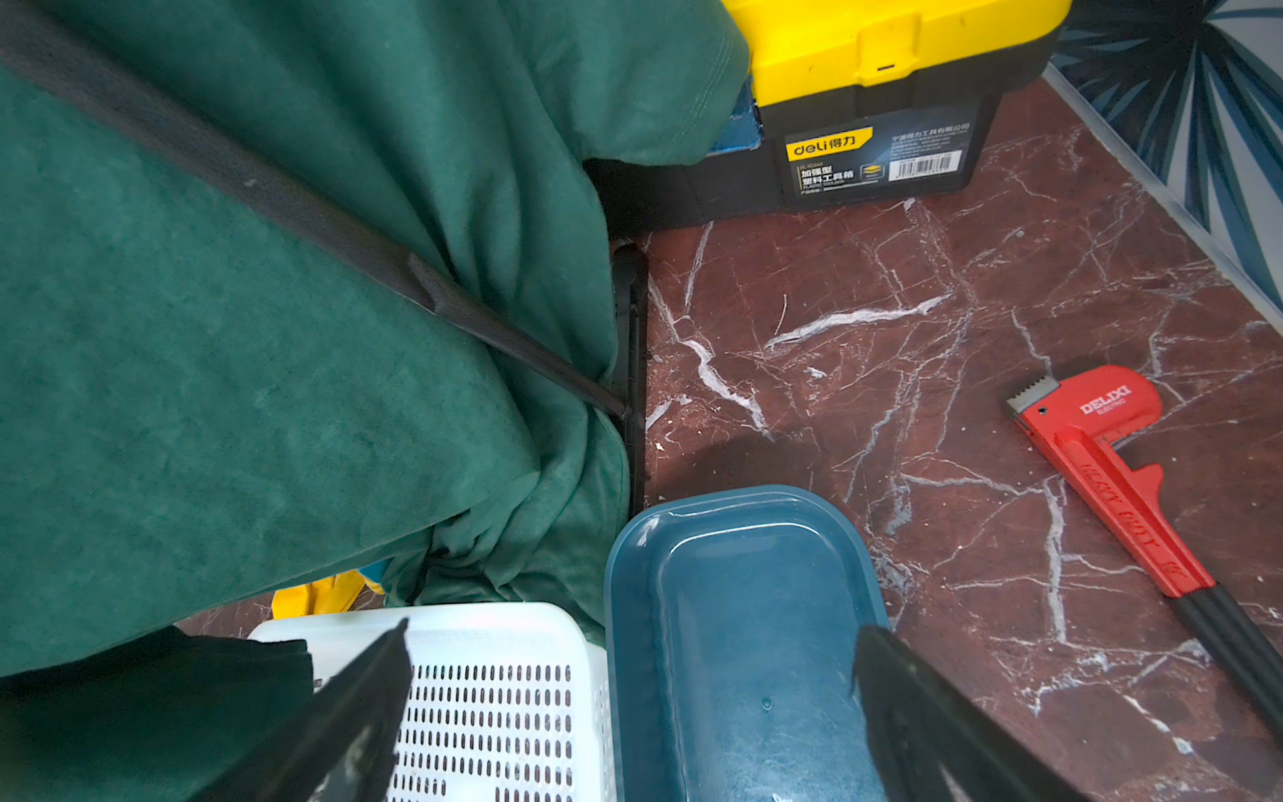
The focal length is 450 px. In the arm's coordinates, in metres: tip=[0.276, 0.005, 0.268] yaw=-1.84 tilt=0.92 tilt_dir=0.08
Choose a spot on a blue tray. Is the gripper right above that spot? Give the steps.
Blue tray: at (742, 583)
Going straight down, the gripper lands at: (784, 608)
Offset right in the image: about -0.028 m
Offset up in the image: about 0.015 m
Image right, in the arm's axes = (cos(yaw), sin(yaw)) = (cos(-1.84), sin(-1.84)) = (-0.266, -0.964)
Image up, in the arm's axes = (-sin(yaw), cos(yaw)) = (0.964, -0.266)
Move = offset right * image right + offset up * image up = -0.028 * (-0.266, -0.964) + 0.015 * (0.964, -0.266) = (0.022, 0.023) m
Goal = tip + move = (0.276, 0.005) + (0.022, 0.023) = (0.298, 0.028) m
Length of the move = sqrt(0.022^2 + 0.023^2) = 0.032 m
Lined up (within 0.02 m)? 0.032 >= 0.02, so no
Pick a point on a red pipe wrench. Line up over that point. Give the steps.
Red pipe wrench: at (1076, 416)
Going straight down, the gripper lands at: (784, 608)
Offset right in the image: about 0.175 m
Offset up in the image: about 0.099 m
Image right, in the arm's axes = (cos(yaw), sin(yaw)) = (cos(-1.84), sin(-1.84)) = (-0.266, -0.964)
Image up, in the arm's axes = (-sin(yaw), cos(yaw)) = (0.964, -0.266)
Move = offset right * image right + offset up * image up = 0.175 * (-0.266, -0.964) + 0.099 * (0.964, -0.266) = (0.049, -0.195) m
Goal = tip + move = (0.276, 0.005) + (0.049, -0.195) = (0.325, -0.190) m
Length of the move = sqrt(0.049^2 + (-0.195)^2) = 0.201 m
Already lined up (within 0.02 m)? 0.201 >= 0.02, so no
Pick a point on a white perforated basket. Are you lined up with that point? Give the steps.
White perforated basket: at (505, 725)
Going straight down, the gripper lands at: (784, 608)
Offset right in the image: about -0.212 m
Offset up in the image: about -0.081 m
Image right, in the arm's axes = (cos(yaw), sin(yaw)) = (cos(-1.84), sin(-1.84)) = (-0.266, -0.964)
Image up, in the arm's axes = (-sin(yaw), cos(yaw)) = (0.964, -0.266)
Move = offset right * image right + offset up * image up = -0.212 * (-0.266, -0.964) + (-0.081) * (0.964, -0.266) = (-0.022, 0.226) m
Goal = tip + move = (0.276, 0.005) + (-0.022, 0.226) = (0.254, 0.231) m
Length of the move = sqrt((-0.022)^2 + 0.226^2) = 0.227 m
Lined up (within 0.02 m)? 0.227 >= 0.02, so no
